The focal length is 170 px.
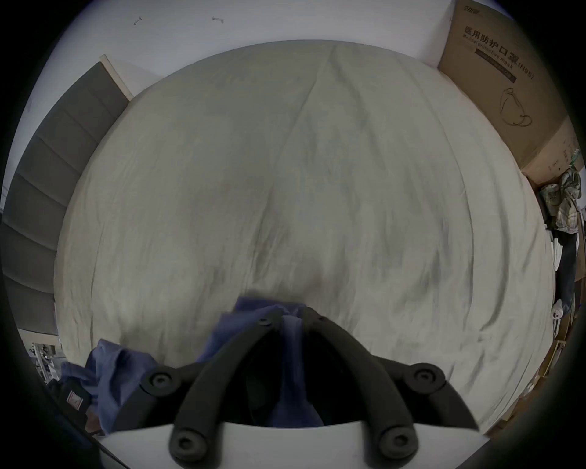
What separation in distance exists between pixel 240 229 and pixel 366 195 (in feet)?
0.37

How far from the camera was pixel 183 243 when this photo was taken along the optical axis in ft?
0.46

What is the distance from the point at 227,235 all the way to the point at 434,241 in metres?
0.18

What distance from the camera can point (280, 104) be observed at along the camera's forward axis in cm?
19.2

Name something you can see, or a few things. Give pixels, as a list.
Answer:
- grey padded headboard (47, 178)

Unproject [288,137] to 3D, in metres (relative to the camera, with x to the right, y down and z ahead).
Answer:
(-0.005, -0.105, 0.169)

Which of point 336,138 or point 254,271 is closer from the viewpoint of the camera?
point 254,271

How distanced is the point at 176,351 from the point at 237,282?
9.5 centimetres

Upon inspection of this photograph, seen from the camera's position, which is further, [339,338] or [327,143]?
[327,143]

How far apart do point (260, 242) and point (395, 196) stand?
12.8 centimetres

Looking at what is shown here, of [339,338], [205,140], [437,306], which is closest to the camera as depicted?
[339,338]

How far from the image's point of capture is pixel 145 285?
13.0cm

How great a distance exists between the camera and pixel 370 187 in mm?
144

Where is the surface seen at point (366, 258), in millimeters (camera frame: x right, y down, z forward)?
(57, 18, 126)

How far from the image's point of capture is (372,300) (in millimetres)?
116

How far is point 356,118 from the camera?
0.577 ft

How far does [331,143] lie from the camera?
0.535ft

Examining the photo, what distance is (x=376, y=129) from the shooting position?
169 millimetres
